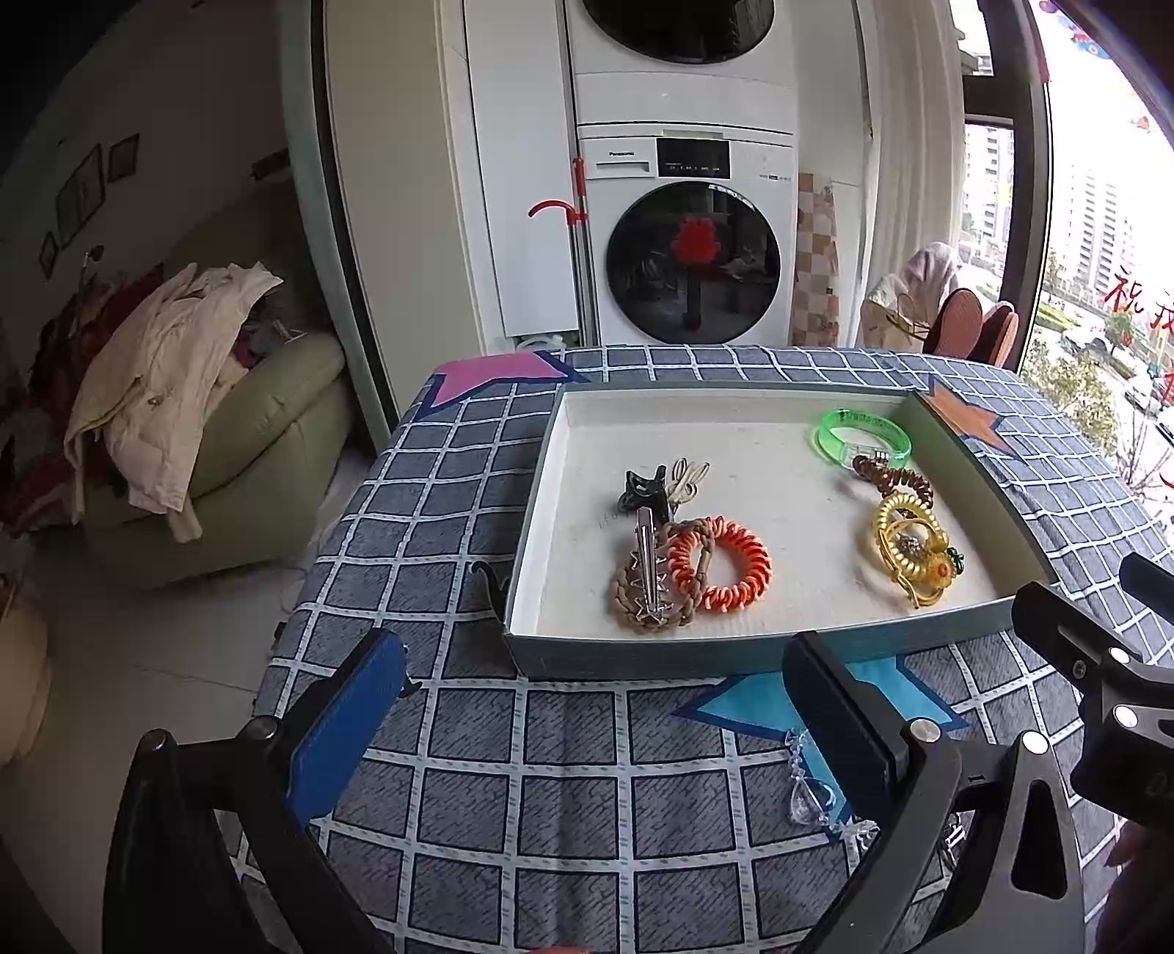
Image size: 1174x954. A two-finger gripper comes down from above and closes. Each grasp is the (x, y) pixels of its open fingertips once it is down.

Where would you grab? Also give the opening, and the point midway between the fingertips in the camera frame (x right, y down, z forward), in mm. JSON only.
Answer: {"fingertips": [[850, 529], [943, 524]], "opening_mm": 72, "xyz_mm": [183, 15, 225]}

